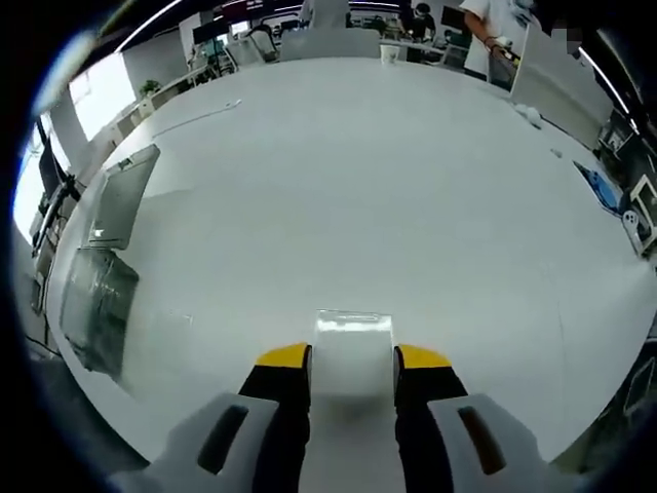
Checking the translucent white divider at <353, 349> against the table at <390, 185>, the one with less depth is the translucent white divider.
The distance from the camera to the spot at pixel <448, 345> comes out to 0.120 m.
The spot at pixel <448, 345> and the translucent white divider at <353, 349> are 0.062 m apart.
The actual distance between the spot at pixel <296, 278> and the table at <390, 185> is close to 0.121 m.
Looking at the spot at pixel <510, 313> and the spot at pixel <378, 125>, what sits nearer the lens is the spot at pixel <510, 313>.
The z-distance from the camera to the spot at pixel <488, 392> is 0.099 m.
Seen from the camera, the spot at pixel <296, 278> lies at a depth of 0.147 m.
